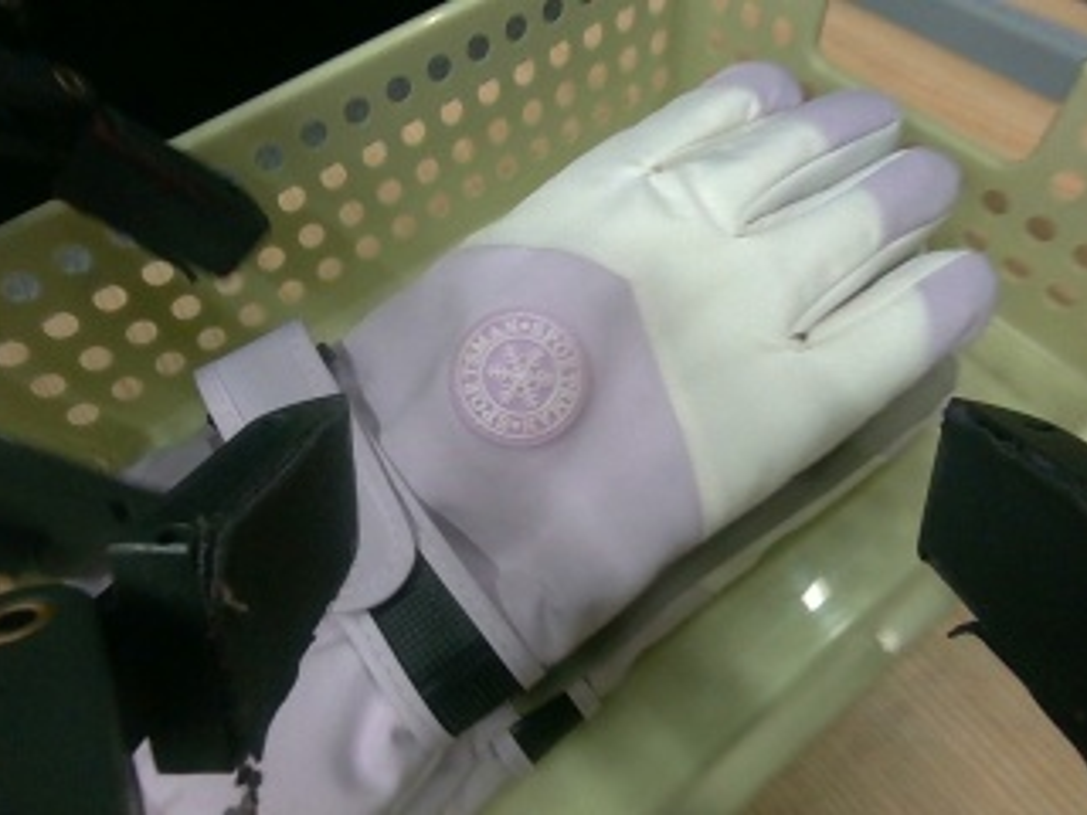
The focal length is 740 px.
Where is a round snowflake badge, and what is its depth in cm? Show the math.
Location: (521, 378)
Edge pixels: (453, 376), (585, 376)
Size in pixels = 585 - 453 = 132 px
True size ~ 2.8 cm
Depth = focal length * true size / size in pixels = 740 * 2.8 / 132 = 15.7 cm
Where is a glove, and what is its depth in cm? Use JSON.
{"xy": [579, 375], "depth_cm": 15.8}
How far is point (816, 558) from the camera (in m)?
0.202
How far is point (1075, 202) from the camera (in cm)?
19.9
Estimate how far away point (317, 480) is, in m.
0.080
